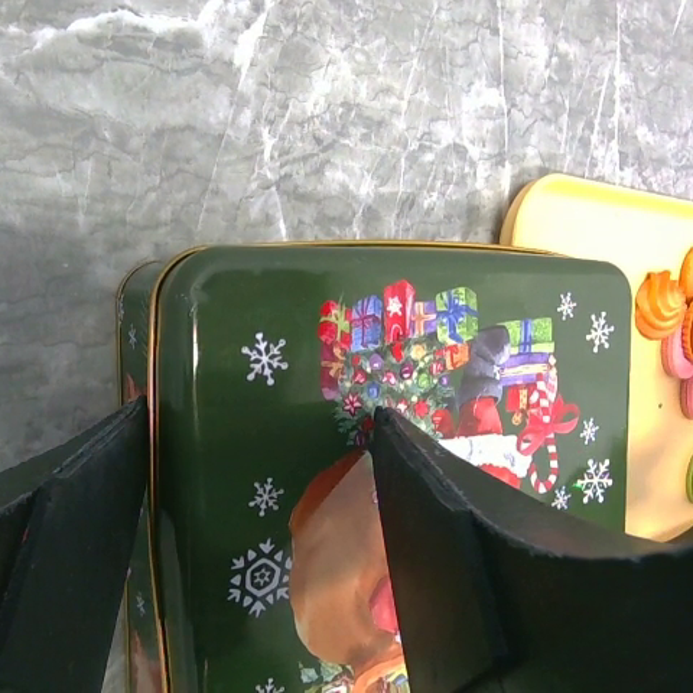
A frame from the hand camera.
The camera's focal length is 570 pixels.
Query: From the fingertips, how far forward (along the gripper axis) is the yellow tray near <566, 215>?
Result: 156 mm.
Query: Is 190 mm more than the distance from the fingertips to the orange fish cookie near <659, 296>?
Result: No.
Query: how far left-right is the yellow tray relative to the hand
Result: 148 mm to the right.
